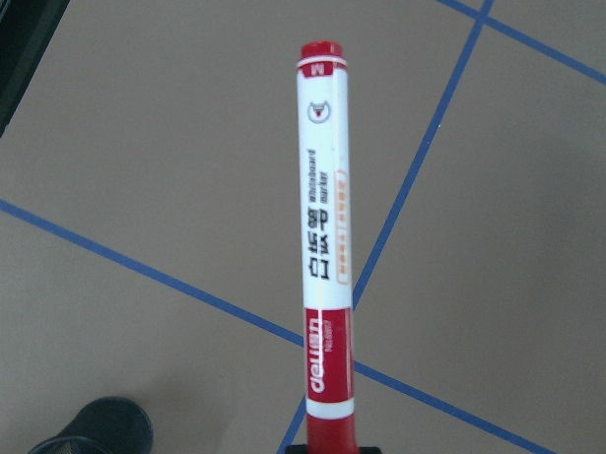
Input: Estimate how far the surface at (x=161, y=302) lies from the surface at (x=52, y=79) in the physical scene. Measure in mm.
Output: about 258 mm
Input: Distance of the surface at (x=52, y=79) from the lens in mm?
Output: about 472 mm
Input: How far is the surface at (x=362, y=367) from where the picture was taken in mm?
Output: about 491 mm
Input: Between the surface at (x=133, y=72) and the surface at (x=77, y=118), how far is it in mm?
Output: about 76 mm
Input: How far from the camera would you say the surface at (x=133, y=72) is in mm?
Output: about 476 mm
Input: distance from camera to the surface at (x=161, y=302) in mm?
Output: about 479 mm
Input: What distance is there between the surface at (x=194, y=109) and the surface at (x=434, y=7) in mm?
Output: about 279 mm
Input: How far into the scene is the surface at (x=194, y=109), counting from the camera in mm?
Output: about 479 mm
